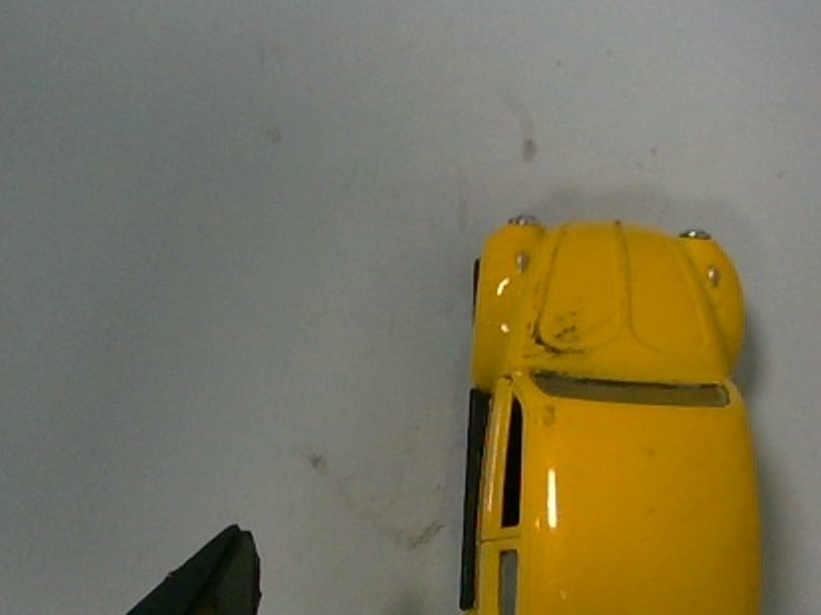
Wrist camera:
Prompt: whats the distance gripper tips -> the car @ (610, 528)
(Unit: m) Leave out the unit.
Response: 0.01

